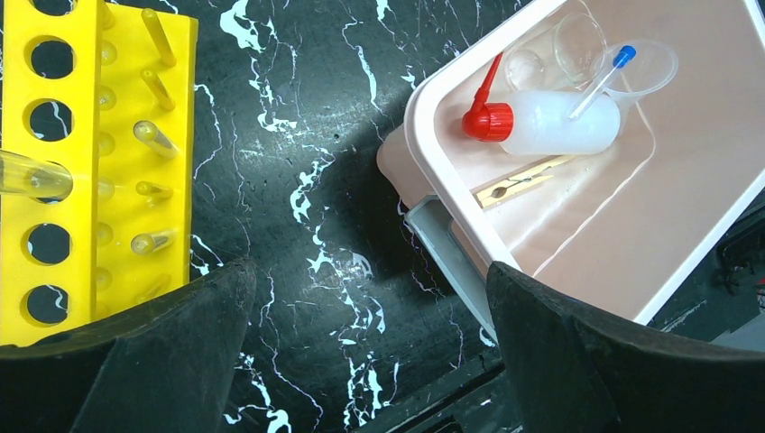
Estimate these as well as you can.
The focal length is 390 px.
- If the robot shifts sideways to the camera's right, does it go toward or away from the blue-tipped pipette?
1) away from 2) toward
- 2)
- Camera's-eye view: which sideways move, right or left, would carry the gripper clear of the funnel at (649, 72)?
1) left 2) right
- 1)
- To tow the blue-tipped pipette toward the nearer side edge of the picture, do you pull it left?
1) yes 2) no
- 2)
